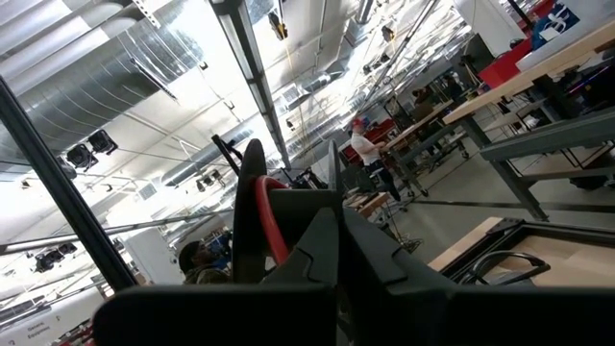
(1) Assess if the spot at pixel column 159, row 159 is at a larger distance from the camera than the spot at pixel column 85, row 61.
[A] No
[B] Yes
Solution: [B]
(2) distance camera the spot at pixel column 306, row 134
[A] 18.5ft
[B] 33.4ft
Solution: [A]
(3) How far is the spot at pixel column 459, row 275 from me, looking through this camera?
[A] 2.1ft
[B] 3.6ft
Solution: [A]
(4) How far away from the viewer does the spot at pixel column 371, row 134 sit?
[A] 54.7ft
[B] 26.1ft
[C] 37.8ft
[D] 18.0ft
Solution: [D]
